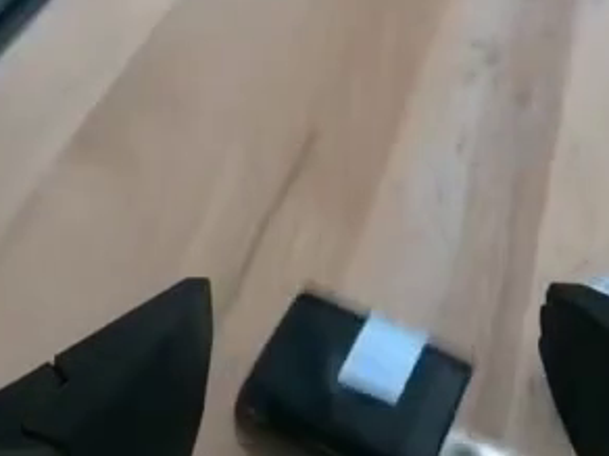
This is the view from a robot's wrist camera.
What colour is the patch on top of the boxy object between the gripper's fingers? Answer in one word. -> White
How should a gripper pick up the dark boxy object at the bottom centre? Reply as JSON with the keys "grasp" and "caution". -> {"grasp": "line the two fingers up with opposite sides of the object and close them gently", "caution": "avoid scraping the patch on its top"}
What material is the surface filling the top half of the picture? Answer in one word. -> Wood
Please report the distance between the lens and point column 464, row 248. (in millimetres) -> That's 170 millimetres.
